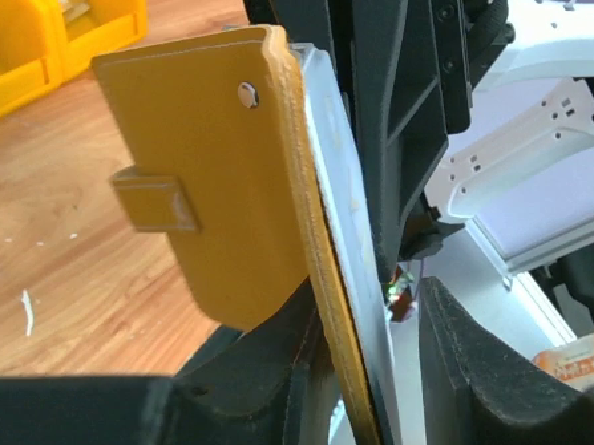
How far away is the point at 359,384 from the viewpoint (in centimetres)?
9.6

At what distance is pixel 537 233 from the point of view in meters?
0.913

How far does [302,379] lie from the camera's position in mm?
83

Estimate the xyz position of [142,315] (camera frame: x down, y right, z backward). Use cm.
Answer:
(7.6, -12.3, -49.7)

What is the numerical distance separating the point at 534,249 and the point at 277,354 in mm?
926

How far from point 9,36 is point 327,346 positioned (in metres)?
0.476

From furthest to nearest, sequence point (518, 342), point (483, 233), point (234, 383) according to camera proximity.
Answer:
point (483, 233) > point (518, 342) > point (234, 383)

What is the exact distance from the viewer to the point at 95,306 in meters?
0.476

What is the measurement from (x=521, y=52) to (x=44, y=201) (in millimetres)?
377

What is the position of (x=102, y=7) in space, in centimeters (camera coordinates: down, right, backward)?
(-20.8, -18.4, -57.8)

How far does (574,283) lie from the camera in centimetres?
223.2

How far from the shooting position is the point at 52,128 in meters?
0.518

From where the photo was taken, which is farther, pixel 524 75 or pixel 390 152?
pixel 524 75

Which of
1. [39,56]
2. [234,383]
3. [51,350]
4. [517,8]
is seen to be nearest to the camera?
[234,383]

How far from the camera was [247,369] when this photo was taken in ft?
0.280

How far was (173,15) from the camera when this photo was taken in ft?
2.219

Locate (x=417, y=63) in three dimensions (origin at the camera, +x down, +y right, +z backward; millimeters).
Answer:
(-51, 39, -179)

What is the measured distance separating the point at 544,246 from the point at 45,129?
2.451 ft

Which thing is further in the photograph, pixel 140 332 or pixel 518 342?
pixel 518 342

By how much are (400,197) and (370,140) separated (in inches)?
1.22

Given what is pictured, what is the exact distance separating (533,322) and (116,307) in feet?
2.352

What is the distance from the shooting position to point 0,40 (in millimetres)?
491

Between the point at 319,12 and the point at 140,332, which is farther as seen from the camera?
the point at 140,332
